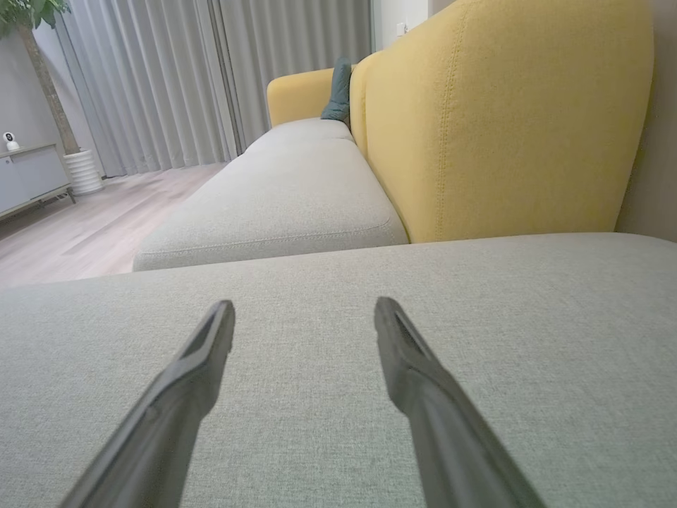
the point at (305, 452)/the point at (506, 39) farther from lens - The point at (506, 39).
the point at (167, 485) observed depth - 0.06 m.
farther target (the point at (498, 419), the point at (65, 50)) - The point at (65, 50).
